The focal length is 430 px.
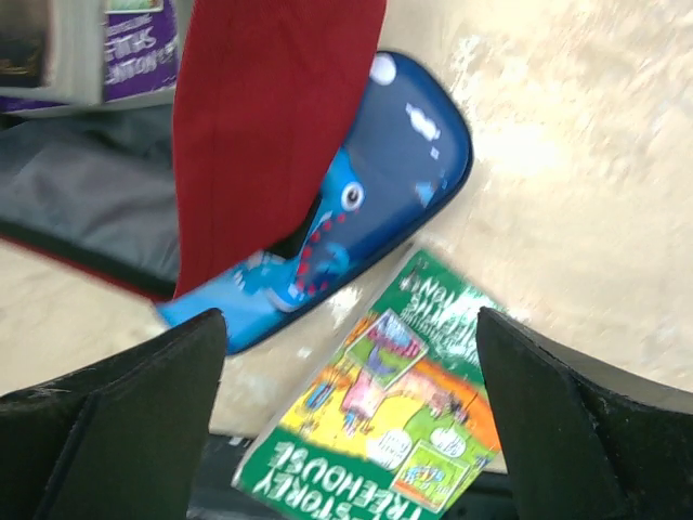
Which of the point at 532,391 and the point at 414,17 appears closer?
the point at 532,391

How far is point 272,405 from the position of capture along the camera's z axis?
12.16 inches

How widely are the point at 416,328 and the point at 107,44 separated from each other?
0.24 meters

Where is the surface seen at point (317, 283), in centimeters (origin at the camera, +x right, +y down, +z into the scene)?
(-2.2, 1.0, 25.1)

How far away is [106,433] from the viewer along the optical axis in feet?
0.25

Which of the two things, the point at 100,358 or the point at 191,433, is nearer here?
the point at 191,433

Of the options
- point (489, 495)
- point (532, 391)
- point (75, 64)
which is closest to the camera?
point (532, 391)

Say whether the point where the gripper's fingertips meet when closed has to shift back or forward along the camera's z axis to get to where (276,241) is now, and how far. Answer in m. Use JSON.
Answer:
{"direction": "forward", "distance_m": 0.063}

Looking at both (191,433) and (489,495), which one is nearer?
(191,433)

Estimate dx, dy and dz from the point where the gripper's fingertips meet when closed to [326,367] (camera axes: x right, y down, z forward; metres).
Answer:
(-0.016, 0.045, 0.116)

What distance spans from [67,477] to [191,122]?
0.12 metres

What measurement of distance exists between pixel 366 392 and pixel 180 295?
138mm

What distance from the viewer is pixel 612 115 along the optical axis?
0.26 metres

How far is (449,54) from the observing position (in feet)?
0.86

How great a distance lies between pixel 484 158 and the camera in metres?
0.27

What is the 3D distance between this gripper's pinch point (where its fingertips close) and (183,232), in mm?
75

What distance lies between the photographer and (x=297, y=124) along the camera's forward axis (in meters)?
0.18

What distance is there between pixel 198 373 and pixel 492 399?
0.290ft

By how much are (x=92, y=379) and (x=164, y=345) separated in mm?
22

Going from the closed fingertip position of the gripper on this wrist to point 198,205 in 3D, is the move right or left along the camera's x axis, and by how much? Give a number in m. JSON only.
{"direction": "left", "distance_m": 0.060}

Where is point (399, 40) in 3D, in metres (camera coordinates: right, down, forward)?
(0.027, -0.141, 0.264)

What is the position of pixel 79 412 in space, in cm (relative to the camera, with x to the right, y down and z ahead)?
(-4.5, 2.4, 6.9)

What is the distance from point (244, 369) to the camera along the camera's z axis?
1.002 ft

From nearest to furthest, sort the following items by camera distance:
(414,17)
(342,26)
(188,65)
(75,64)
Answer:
(188,65)
(342,26)
(75,64)
(414,17)

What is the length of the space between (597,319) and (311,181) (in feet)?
0.70

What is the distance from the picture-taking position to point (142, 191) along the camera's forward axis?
0.687 feet

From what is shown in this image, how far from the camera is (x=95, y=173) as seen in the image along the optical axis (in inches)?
8.15
